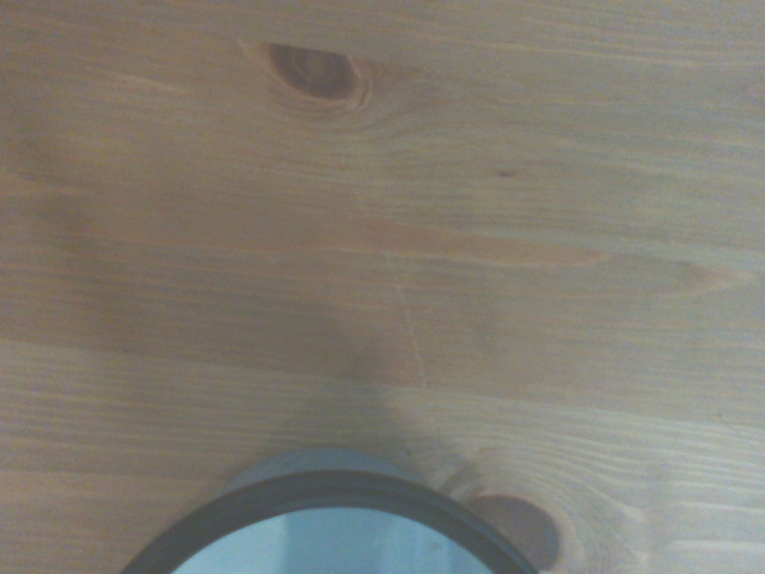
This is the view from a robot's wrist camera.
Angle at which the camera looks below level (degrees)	81 degrees
